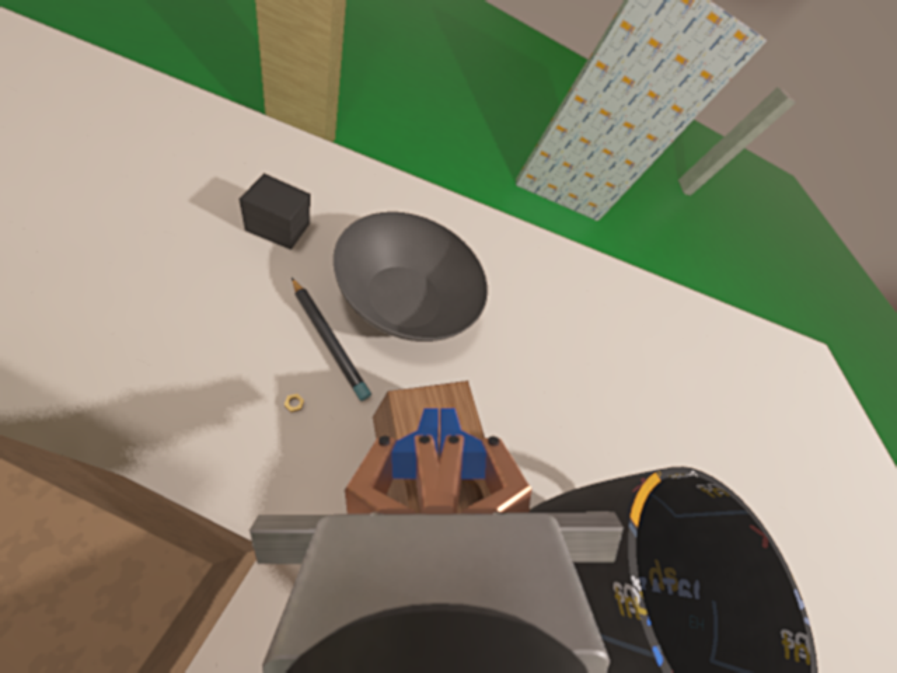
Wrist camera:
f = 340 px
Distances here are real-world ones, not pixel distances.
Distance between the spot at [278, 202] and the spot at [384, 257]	8.4 cm
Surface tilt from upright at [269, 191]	90 deg
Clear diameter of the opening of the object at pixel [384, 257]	11.3 cm
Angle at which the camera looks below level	54 deg
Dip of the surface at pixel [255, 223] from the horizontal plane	90 deg
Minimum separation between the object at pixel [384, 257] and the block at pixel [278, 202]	3.5 cm
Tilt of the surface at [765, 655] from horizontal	89 deg
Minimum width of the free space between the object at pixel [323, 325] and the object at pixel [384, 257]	2.1 cm
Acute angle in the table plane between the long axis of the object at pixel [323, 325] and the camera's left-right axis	53 deg
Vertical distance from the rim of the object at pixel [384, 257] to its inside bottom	3.3 cm
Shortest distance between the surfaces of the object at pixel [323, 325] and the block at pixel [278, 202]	2.8 cm
